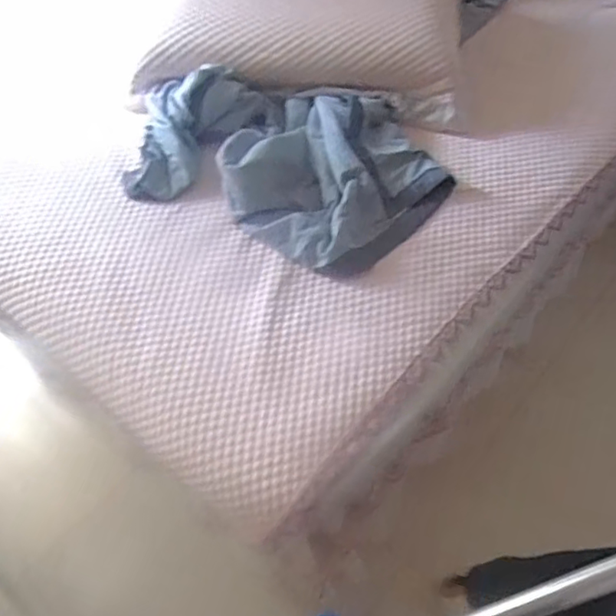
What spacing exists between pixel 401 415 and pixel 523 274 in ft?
1.231

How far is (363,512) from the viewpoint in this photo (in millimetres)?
939

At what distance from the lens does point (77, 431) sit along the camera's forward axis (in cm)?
125.9

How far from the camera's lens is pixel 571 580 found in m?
0.432

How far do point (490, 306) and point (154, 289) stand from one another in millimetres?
598

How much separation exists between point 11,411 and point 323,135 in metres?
0.972

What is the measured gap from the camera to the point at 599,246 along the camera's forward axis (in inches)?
63.91

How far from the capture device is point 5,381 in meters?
1.451

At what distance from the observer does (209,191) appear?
1.309 meters

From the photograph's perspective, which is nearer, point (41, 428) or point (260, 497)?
point (260, 497)

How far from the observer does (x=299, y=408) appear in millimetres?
924

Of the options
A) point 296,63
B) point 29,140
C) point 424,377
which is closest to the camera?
point 424,377

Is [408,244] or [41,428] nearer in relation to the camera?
[408,244]

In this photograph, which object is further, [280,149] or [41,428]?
[41,428]

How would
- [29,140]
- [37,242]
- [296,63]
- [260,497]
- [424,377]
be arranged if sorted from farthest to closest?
[29,140], [296,63], [37,242], [424,377], [260,497]

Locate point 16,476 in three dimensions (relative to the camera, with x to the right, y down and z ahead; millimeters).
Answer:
(-653, 377, 1312)

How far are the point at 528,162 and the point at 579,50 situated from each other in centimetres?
47.4

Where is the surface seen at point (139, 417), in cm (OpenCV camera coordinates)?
(-26.6, 17.3, 92.8)

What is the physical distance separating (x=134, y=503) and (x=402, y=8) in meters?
1.158

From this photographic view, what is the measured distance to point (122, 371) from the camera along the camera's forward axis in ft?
3.096

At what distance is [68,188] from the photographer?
3.818 feet

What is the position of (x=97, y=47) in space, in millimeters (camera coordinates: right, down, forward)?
(-529, -652, 1496)

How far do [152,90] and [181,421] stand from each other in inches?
27.82
